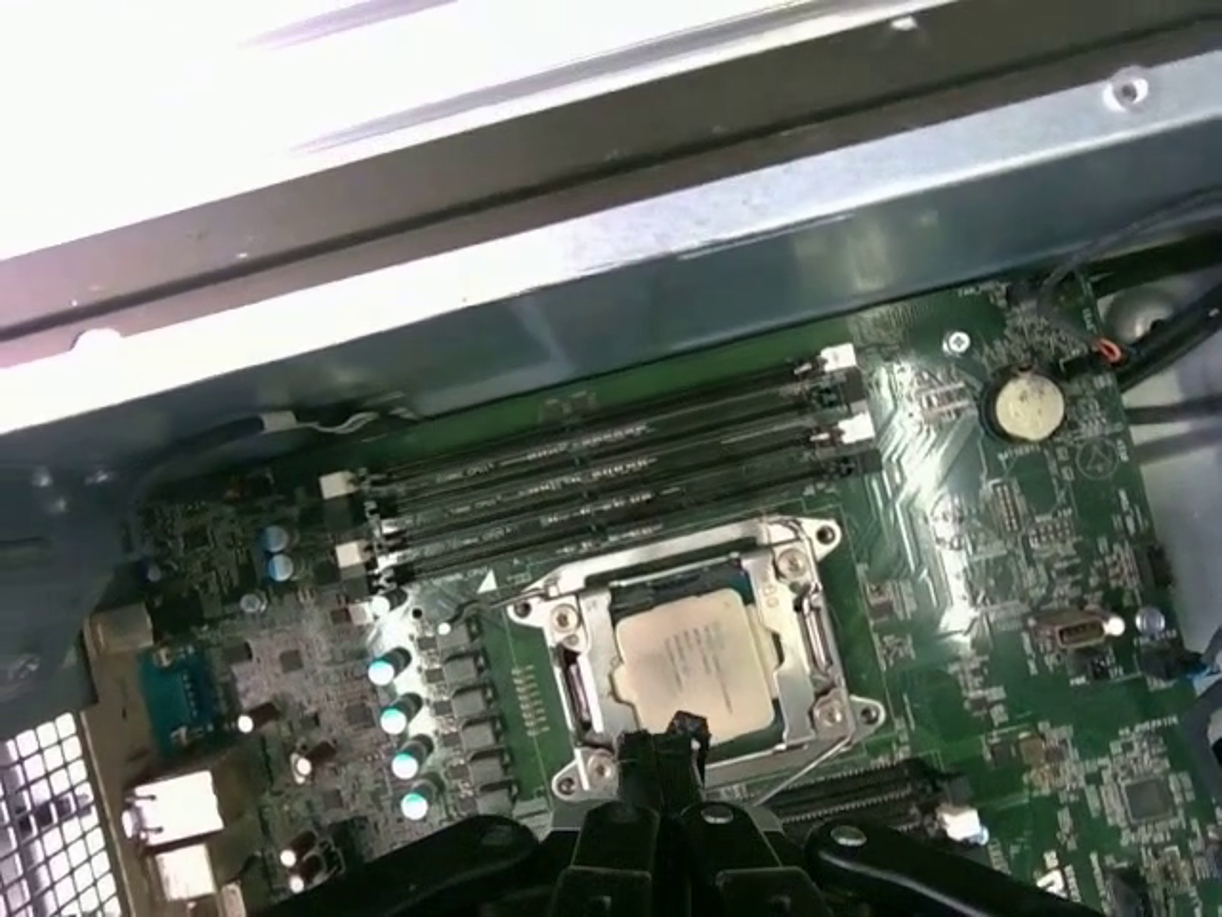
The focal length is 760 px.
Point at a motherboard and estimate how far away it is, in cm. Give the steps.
Pixel: (854, 539)
Endpoints: (254, 768), (1172, 583)
Span in the image = √((1172 - 254)² + (768 - 583)²) = 936 px
Real span ≈ 28.3 cm
Distance from the camera = focal length · real span / span in the image = 760 · 28.3 / 936 = 23.0 cm
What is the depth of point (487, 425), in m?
0.23
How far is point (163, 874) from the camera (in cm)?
20.8
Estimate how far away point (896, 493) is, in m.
0.23
